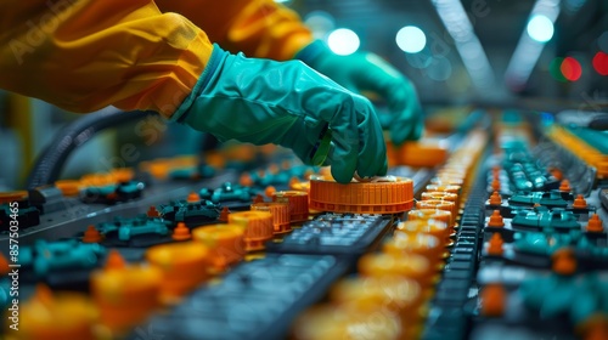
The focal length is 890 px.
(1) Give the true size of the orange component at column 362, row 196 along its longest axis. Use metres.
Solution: 0.097
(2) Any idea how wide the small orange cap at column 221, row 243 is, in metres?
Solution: 0.041
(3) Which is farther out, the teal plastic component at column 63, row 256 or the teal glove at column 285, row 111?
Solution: teal glove
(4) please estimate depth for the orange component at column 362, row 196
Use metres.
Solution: 0.841
